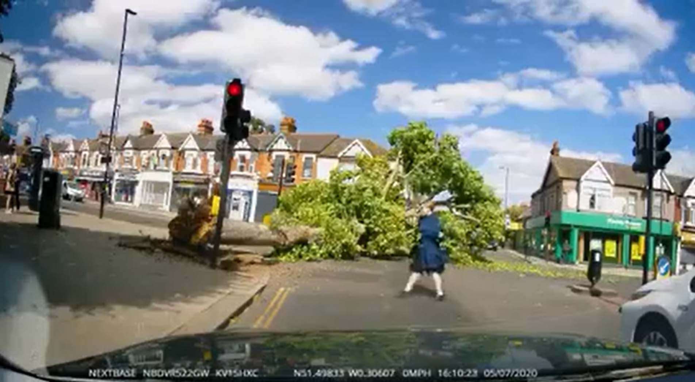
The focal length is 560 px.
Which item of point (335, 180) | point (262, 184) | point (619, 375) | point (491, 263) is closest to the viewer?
point (619, 375)

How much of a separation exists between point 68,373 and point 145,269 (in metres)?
3.32

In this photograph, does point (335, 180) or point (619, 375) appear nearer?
point (619, 375)

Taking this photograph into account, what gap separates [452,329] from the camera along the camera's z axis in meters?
3.82

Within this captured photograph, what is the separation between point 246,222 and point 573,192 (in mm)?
3687

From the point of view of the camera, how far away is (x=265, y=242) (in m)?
7.27

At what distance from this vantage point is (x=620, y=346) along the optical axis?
2908 mm

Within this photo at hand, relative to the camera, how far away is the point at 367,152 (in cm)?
579

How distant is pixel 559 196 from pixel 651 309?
81.0 inches

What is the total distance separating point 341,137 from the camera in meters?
4.79

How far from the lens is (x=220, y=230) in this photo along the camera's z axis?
6406 mm

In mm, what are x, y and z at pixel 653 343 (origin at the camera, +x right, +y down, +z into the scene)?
(2409, 1196, 4426)

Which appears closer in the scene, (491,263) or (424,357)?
(424,357)

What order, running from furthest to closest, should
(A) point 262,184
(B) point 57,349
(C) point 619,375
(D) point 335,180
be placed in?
(D) point 335,180
(A) point 262,184
(B) point 57,349
(C) point 619,375

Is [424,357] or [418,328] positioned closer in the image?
[424,357]

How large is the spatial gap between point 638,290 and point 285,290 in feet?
12.4

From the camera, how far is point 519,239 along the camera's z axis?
9.02 m

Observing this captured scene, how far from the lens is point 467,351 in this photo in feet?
8.96

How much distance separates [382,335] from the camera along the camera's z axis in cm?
329

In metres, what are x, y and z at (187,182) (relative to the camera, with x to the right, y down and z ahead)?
(-1.63, -0.09, 5.70)

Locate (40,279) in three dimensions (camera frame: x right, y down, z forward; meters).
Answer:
(-2.32, 0.67, 4.25)

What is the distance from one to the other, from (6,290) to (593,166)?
4814 millimetres

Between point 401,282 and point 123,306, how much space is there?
9.63 ft
